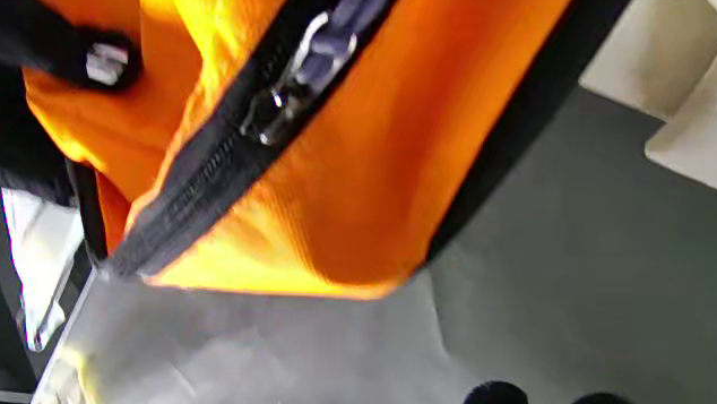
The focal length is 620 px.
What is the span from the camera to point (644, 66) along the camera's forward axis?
708 millimetres

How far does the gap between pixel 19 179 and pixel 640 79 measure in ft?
2.115

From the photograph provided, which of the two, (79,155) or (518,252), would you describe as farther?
(518,252)

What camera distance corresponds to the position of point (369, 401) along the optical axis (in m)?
0.742

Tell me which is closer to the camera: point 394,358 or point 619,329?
point 619,329

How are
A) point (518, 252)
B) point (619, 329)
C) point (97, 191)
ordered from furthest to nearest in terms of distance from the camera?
point (518, 252) → point (619, 329) → point (97, 191)

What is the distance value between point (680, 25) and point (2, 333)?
4.062 metres

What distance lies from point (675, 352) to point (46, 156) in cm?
56.0

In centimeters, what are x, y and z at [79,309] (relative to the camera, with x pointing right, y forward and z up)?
(-57.5, 120.5, -22.0)

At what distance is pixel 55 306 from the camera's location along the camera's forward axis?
1.464 metres

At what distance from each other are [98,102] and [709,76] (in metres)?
0.628

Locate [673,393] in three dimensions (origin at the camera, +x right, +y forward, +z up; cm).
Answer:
(28.1, 57.3, -17.3)

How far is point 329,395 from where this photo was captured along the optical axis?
0.778m

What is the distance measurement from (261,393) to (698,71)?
643 mm

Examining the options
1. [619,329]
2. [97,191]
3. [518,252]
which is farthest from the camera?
[518,252]

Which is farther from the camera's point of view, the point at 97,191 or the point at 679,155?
the point at 679,155

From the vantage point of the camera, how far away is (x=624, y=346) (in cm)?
60.6

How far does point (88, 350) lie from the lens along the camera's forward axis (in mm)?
1145

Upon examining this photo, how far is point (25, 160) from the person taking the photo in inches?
9.52

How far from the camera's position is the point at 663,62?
0.697 m

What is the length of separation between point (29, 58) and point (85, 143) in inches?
1.53

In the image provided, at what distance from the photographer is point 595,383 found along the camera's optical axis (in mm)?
604

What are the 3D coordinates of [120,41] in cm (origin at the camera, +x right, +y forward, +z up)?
(-8.9, 22.7, 5.9)
